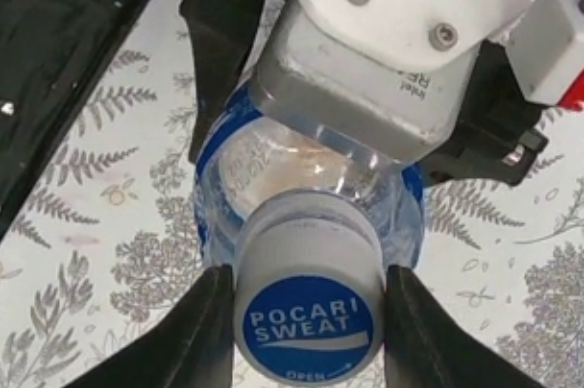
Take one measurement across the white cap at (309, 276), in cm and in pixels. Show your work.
Real size: about 3.9 cm
Opposite edges: (309, 191), (309, 385)
Size in pixels = 385 - 191 = 194 px
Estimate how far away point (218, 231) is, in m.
0.187
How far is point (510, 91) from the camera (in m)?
0.158
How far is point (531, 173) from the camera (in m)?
0.416
